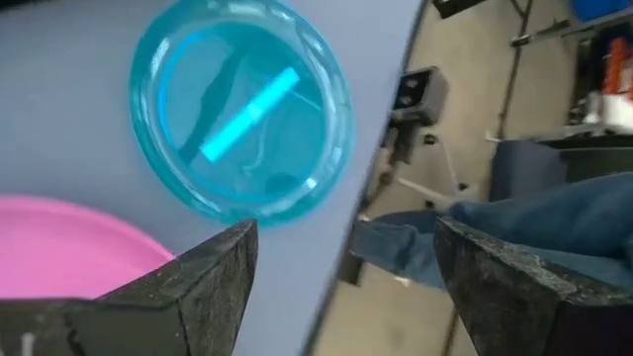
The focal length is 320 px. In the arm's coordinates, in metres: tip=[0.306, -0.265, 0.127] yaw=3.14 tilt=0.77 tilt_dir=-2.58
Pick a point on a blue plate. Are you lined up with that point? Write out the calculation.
Blue plate: at (242, 119)
Where the gripper would land, going straight down: (221, 217)
Gap right in the picture ≈ 0.016 m
Gap up in the picture ≈ 0.063 m
Picture right, in the arm's axes = (cos(yaw), sin(yaw)) = (cos(3.14), sin(3.14)) = (-1.000, 0.002)
Picture up, in the arm's axes = (-sin(yaw), cos(yaw)) = (-0.002, -1.000)
Move = gap right × picture right + gap up × picture up = 0.016 × (-1.000, 0.002) + 0.063 × (-0.002, -1.000) = (-0.016, -0.063) m
Goal = tip + move = (0.306, -0.265) + (-0.016, -0.063) = (0.290, -0.328) m
Distance to move = √((-0.016)² + (-0.063)²) = 0.065 m
Lined up (within 0.02 m)? 0.065 ≥ 0.02, so no
